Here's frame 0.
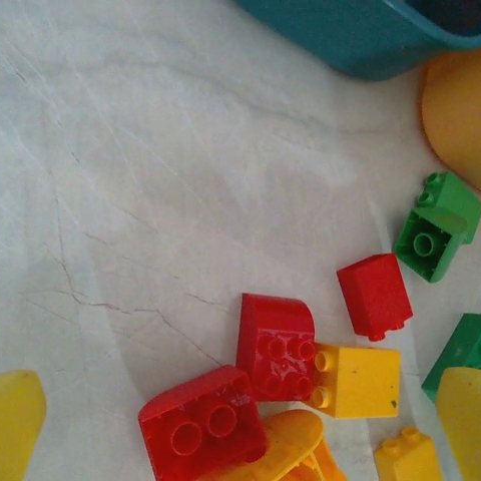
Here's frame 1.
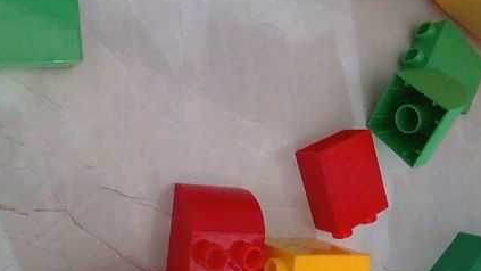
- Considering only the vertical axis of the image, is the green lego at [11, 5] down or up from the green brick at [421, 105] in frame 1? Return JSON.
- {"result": "up"}
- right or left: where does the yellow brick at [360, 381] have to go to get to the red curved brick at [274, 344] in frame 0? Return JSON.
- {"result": "left"}
